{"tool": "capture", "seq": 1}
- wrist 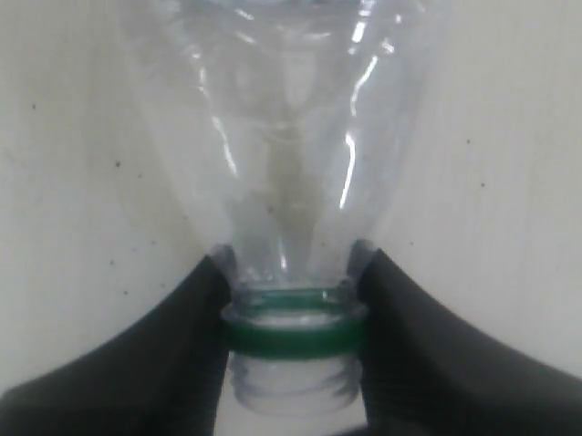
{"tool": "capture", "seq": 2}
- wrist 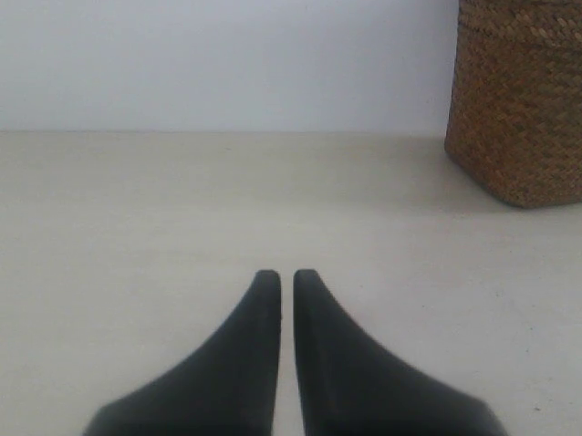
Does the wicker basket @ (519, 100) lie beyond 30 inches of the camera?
nope
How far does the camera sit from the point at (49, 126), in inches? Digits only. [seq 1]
5.1
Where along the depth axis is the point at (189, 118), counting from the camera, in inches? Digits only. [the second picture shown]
25.7
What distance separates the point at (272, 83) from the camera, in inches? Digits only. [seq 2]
24.5
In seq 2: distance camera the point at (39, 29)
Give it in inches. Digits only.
23.2
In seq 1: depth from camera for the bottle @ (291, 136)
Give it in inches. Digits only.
4.8
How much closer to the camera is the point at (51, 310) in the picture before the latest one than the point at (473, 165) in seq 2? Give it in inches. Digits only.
14.7
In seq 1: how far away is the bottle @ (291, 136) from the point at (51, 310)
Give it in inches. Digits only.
3.5
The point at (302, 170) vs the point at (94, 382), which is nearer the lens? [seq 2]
point at (94, 382)
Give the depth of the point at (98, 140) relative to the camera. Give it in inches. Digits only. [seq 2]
24.9
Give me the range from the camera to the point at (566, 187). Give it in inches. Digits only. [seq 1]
5.2
